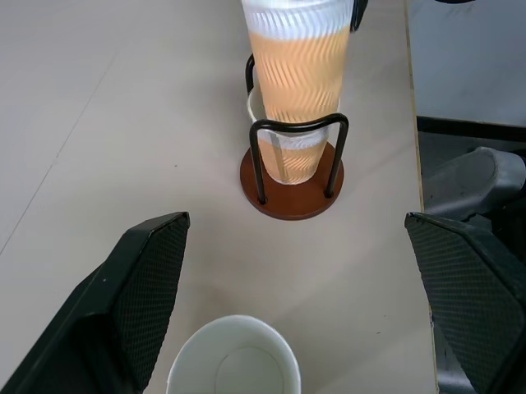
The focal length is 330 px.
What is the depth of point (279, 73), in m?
0.198
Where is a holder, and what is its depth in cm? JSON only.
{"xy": [300, 201], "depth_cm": 31.2}
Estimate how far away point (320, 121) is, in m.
0.220
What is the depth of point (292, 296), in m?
0.278
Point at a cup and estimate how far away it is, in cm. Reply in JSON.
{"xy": [236, 355], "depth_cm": 25.1}
